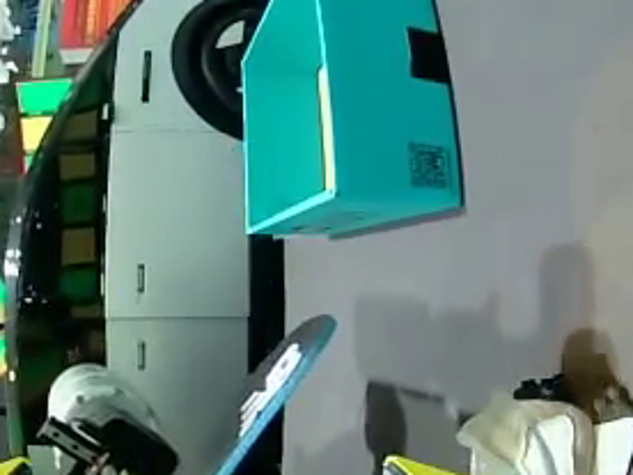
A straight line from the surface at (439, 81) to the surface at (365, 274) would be 30.3 centimetres long.
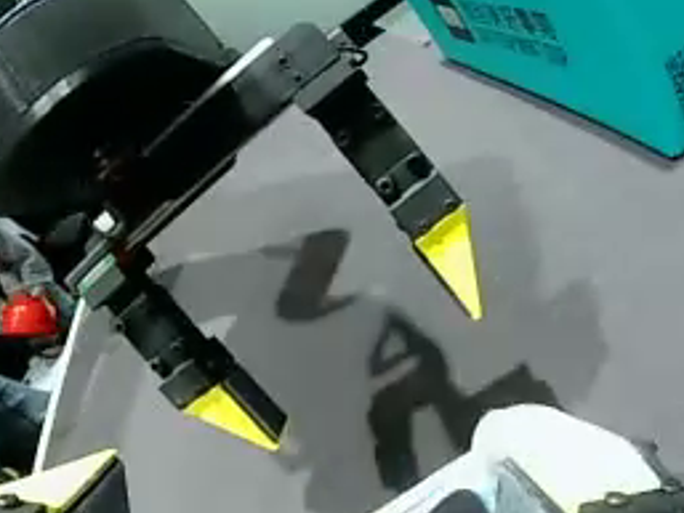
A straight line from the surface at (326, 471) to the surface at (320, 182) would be 34.2 centimetres long.
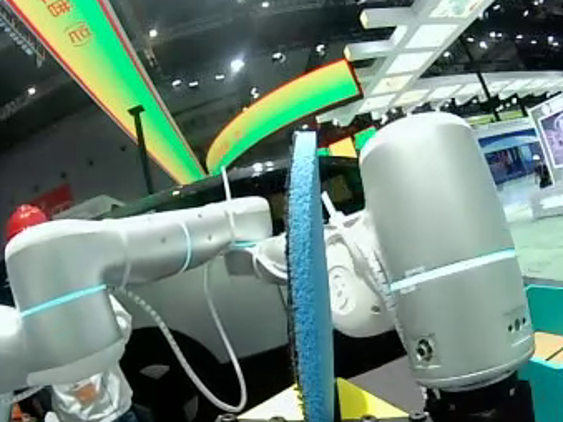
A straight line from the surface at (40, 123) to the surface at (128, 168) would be 252.7 centimetres long.
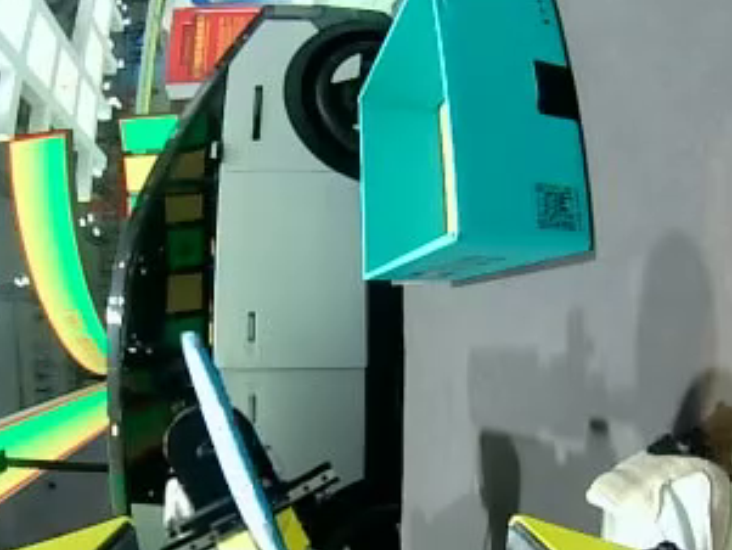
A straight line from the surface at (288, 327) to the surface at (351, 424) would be 62.5 centimetres long.
